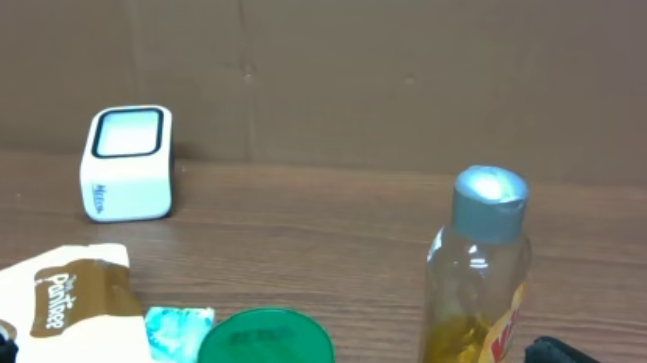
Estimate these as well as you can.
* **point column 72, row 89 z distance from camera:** 65.0 centimetres
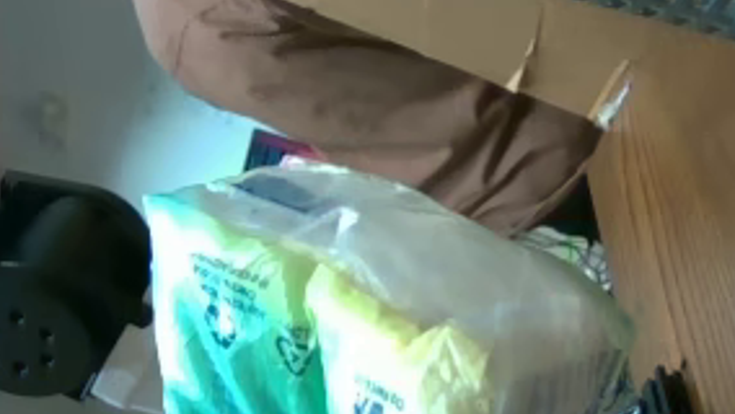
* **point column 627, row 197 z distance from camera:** 78.1 centimetres
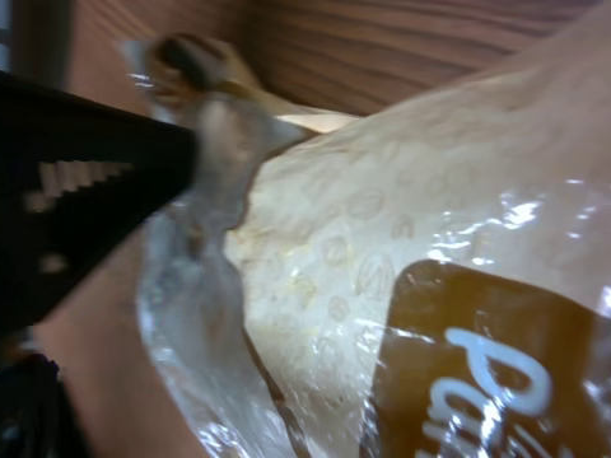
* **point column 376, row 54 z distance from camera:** 12.2 centimetres
